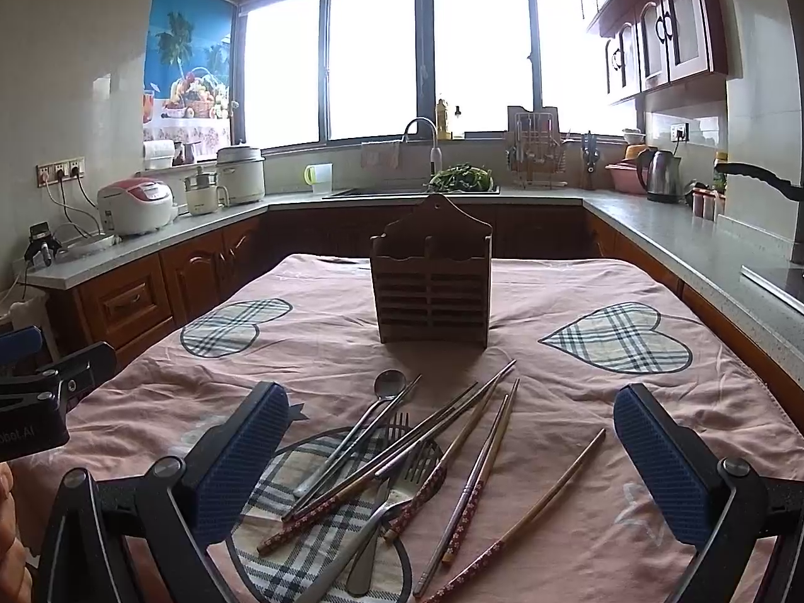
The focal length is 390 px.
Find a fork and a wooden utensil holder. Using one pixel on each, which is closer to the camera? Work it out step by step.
Fork: at (389, 476), depth ≈ 27.4 cm
Wooden utensil holder: at (431, 275), depth ≈ 46.8 cm
Depths: 27.4 < 46.8
Answer: fork
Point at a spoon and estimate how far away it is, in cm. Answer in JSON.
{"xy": [390, 382], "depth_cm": 39.9}
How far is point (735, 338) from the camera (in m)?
0.427
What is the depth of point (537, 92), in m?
2.082
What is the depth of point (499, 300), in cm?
62.2
